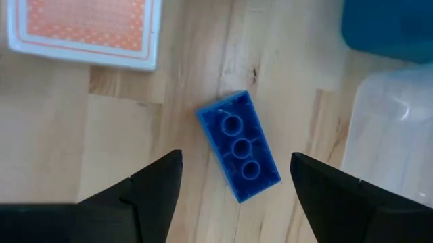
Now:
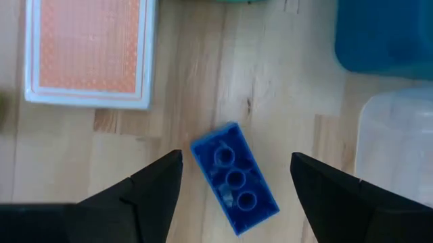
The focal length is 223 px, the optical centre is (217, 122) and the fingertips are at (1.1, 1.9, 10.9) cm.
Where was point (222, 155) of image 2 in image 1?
[228, 123]
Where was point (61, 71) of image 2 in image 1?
[53, 18]
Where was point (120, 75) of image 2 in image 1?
[125, 29]
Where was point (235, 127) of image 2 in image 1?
[245, 95]
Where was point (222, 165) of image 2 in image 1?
[229, 134]
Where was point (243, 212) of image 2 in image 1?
[247, 180]
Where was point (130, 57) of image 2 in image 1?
[136, 10]
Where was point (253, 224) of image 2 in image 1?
[255, 192]
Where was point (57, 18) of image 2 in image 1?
out of view
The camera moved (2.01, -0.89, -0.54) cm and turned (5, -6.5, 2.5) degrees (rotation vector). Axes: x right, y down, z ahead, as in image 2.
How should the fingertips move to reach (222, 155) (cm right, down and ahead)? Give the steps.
Same point in image 1: (228, 123)
Lens distortion: small
Corrected for the turn = (228, 123) rotated by (-5, 6.5, -2.5) degrees = (254, 142)
Shift in x = 254 - 222 = 32 px
Pixels from centre = 254 - 217 = 37 px
Depth = (focal length · move right - pixels from centre · move ahead) / shift = (223 · 2.01 - 37 · (-0.54)) / 32 = (448.23 - (-19.98)) / 32 = 468.21 / 32 = 14.6 cm
Right of the camera = (x - centre x) · depth / focal length = (222 - 217) · 14.6 / 223 = 0.3 cm
Down from the camera = (y - centre y) · depth / focal length = (155 - 122) · 14.6 / 223 = 2.2 cm
Offset = (right, down, depth) - fingertips = (0.3, 2.2, 14.6) - (1.1, 1.9, 10.9) = (-0.8, 0.3, 3.7) cm
Between the fingers? no
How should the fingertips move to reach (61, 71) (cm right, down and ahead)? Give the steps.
Same point in image 1: (53, 18)
Lens distortion: small
Corrected for the turn = (53, 18) rotated by (-5, 6.5, -2.5) degrees = (90, 53)
Shift in x = 90 - 61 = 29 px
Pixels from centre = 90 - 217 = -127 px
Depth = (focal length · move right - pixels from centre · move ahead) / shift = (223 · 2.01 - (-127) · (-0.54)) / 29 = (448.23 - 68.58) / 29 = 379.65 / 29 = 13.1 cm
Right of the camera = (x - centre x) · depth / focal length = (61 - 217) · 13.1 / 223 = -9.2 cm
Down from the camera = (y - centre y) · depth / focal length = (71 - 122) · 13.1 / 223 = -3.0 cm
Offset = (right, down, depth) - fingertips = (-9.2, -3.0, 13.1) - (1.1, 1.9, 10.9) = (-10.3, -4.9, 2.2) cm
Between the fingers? no
